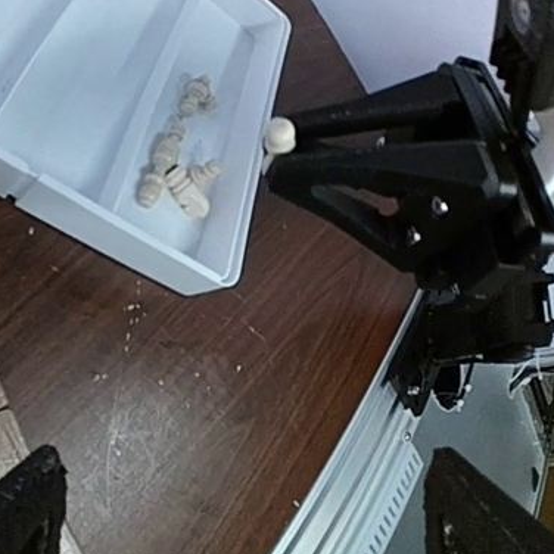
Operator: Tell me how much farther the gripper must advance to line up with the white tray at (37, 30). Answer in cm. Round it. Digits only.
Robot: 25
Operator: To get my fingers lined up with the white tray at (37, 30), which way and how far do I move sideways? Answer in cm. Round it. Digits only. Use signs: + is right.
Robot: -14
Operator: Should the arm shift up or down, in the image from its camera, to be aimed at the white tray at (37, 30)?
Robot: up
